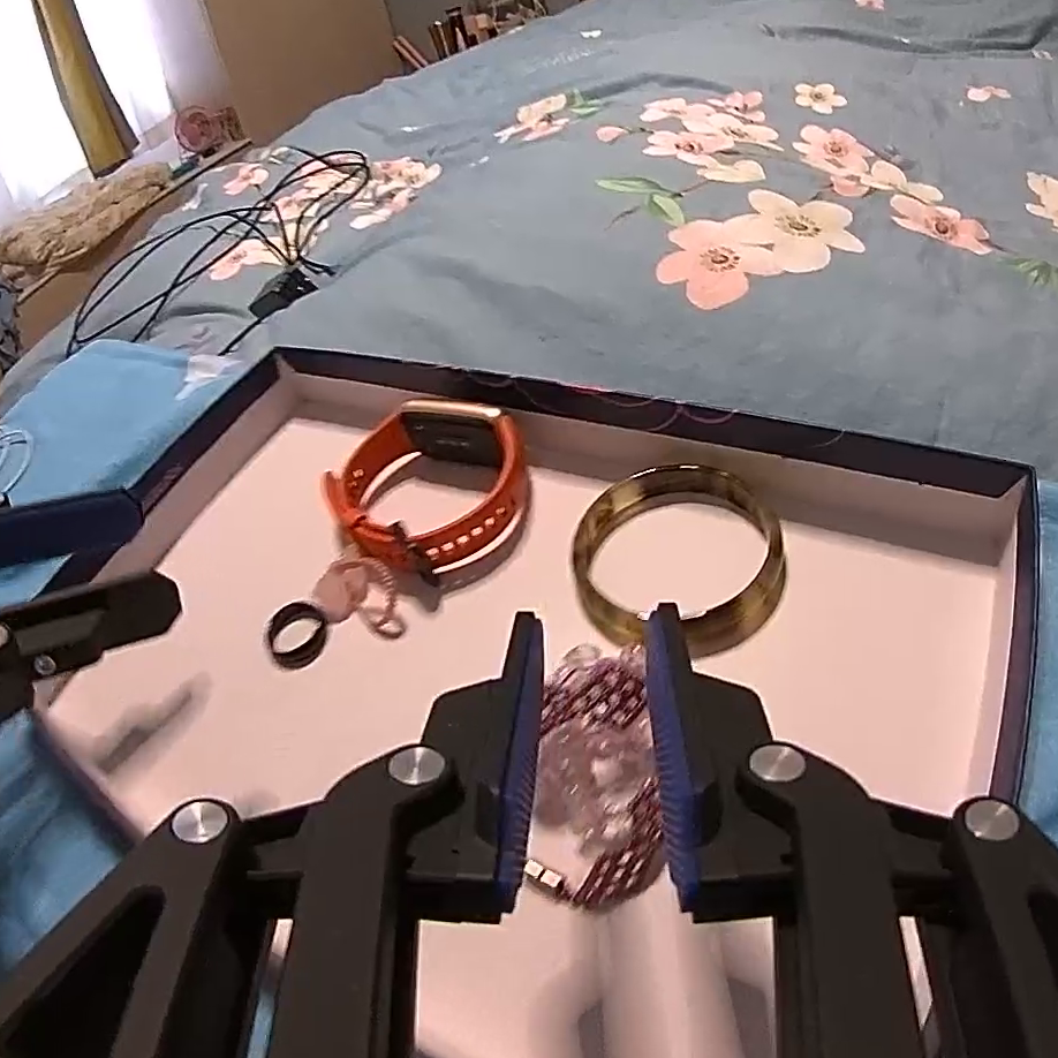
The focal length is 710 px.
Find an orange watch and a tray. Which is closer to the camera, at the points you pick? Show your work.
Orange watch: at (429, 428), depth ~ 24.8 cm
Tray: at (628, 1026), depth ~ 11.7 cm
Compare the depths: 11.7 < 24.8
Closer to the camera: tray
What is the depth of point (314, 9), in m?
2.13
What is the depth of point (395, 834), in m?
0.07
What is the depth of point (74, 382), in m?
0.40
